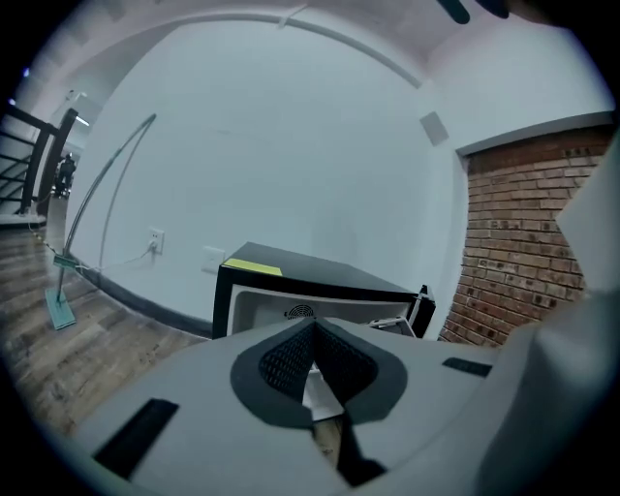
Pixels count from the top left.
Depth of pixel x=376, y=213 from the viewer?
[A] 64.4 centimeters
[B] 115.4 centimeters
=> [A] 64.4 centimeters
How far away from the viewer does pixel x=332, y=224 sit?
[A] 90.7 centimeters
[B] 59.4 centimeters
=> [B] 59.4 centimeters
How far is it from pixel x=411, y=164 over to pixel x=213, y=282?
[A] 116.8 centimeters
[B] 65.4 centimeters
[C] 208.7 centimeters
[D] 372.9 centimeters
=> [A] 116.8 centimeters
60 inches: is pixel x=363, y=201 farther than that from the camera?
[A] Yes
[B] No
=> [B] No
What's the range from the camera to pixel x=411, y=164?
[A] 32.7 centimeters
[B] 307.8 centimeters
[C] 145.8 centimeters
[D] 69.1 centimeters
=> [D] 69.1 centimeters
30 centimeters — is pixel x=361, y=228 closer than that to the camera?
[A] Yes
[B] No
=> [B] No
